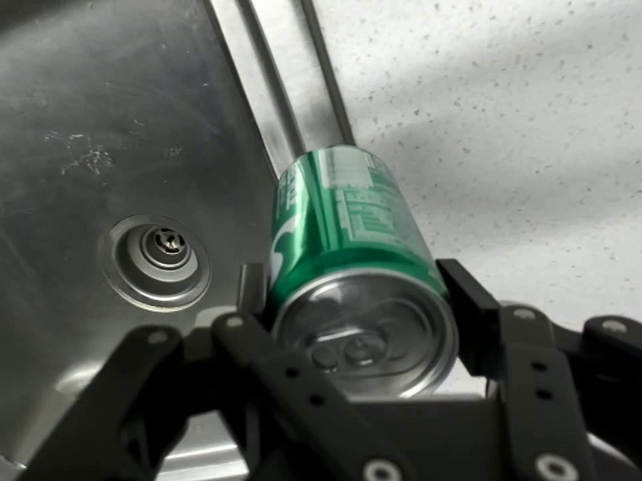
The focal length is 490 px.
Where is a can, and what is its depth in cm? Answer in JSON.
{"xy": [358, 294], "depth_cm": 13.5}
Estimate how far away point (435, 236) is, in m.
0.310
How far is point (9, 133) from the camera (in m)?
0.445
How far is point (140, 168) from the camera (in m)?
0.451
